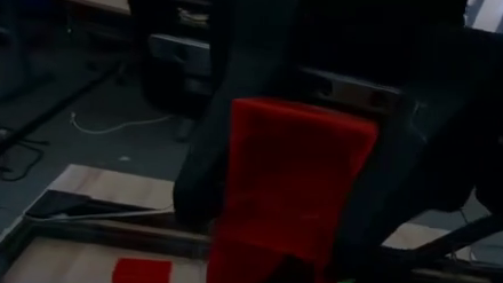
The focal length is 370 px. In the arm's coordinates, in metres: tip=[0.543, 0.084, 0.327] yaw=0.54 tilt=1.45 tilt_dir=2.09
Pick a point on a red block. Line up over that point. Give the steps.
Red block: at (282, 218)
Going straight down, the gripper lands at: (337, 263)
Offset right in the picture ~ -0.020 m
Offset up in the picture ~ -0.016 m, after correcting for the viewing angle (in raw pixels, the point is above the landing spot)
Picture right, in the arm's axes = (cos(yaw), sin(yaw)) = (cos(0.54), sin(0.54)) = (0.858, 0.514)
Picture up, in the arm's axes = (-sin(yaw), cos(yaw)) = (-0.514, 0.858)
Move = offset right * picture right + offset up * picture up = -0.020 * (0.858, 0.514) + (-0.016) * (-0.514, 0.858) = (-0.009, -0.024) m
Goal = tip + move = (0.543, 0.084) + (-0.009, -0.024) = (0.534, 0.060) m
Length of the move = sqrt((-0.009)**2 + (-0.024)**2) = 0.026 m
Lined up before the move (within 0.02 m)? 0.026 >= 0.02, so no
